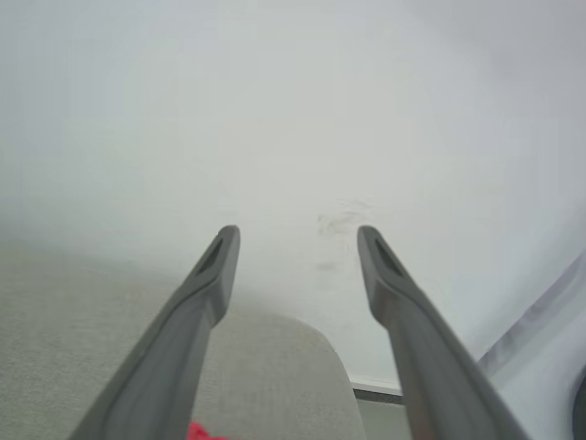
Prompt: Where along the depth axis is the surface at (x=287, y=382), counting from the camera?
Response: about 34.8 centimetres

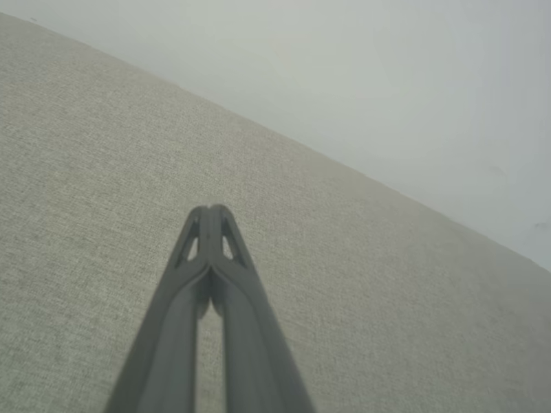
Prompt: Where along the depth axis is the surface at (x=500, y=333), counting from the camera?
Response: about 37.2 centimetres

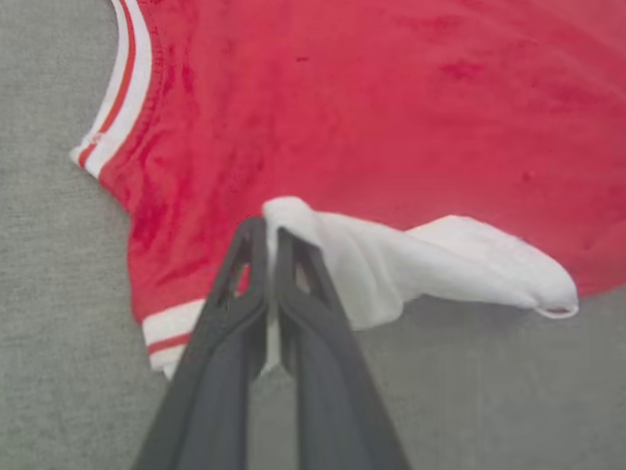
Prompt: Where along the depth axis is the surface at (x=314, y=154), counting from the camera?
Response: about 22.7 centimetres

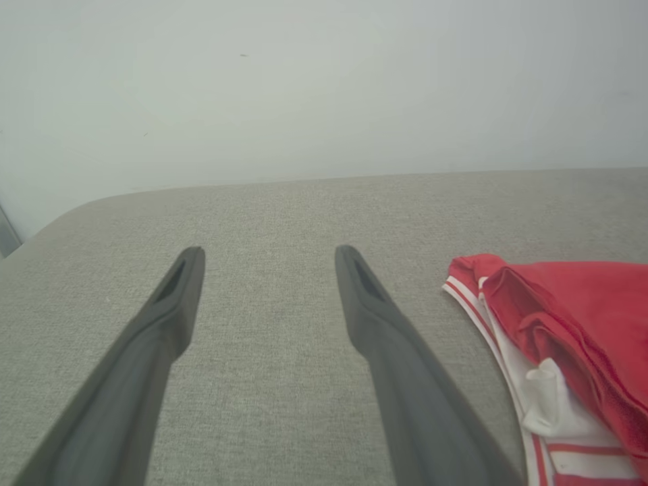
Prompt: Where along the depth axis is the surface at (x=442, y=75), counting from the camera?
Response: about 56.4 centimetres

